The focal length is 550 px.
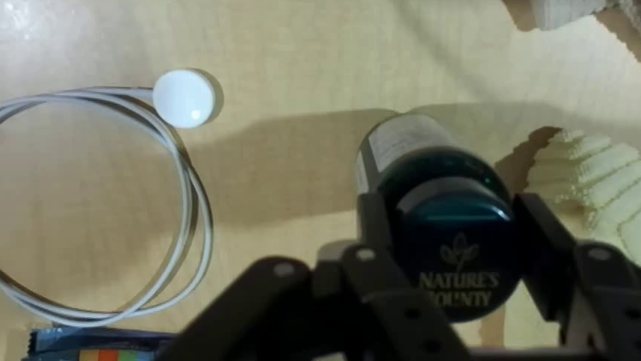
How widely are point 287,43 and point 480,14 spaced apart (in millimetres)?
91

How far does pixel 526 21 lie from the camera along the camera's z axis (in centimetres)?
25.1

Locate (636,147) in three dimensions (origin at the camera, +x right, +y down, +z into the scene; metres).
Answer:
(0.160, -0.017, 0.269)

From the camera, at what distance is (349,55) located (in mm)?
257

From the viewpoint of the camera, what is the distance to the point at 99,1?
25.2 cm

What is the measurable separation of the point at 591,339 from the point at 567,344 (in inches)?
1.05

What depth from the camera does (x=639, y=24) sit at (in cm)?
23.7

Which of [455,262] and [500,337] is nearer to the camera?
[455,262]

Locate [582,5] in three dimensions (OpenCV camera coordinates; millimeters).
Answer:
(116, -78, 236)

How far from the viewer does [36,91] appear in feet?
0.869

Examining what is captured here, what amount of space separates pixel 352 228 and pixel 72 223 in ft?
0.463

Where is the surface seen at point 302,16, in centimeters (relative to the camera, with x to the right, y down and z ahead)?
(-0.8, -7.6, 25.2)

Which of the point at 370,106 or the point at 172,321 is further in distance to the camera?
the point at 172,321

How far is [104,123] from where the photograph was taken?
269 mm

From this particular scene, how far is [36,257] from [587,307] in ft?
0.894

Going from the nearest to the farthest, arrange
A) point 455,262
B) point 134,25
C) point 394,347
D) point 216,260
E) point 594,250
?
1. point 394,347
2. point 594,250
3. point 455,262
4. point 134,25
5. point 216,260

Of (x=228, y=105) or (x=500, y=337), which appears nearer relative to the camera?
(x=228, y=105)

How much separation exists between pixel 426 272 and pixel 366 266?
0.115ft

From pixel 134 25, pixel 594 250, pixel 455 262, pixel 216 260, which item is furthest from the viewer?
pixel 216 260

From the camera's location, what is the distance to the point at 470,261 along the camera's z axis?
5.85 inches

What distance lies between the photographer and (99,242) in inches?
11.33

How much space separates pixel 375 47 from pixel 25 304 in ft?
0.730

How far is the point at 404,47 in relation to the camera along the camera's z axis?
0.255m
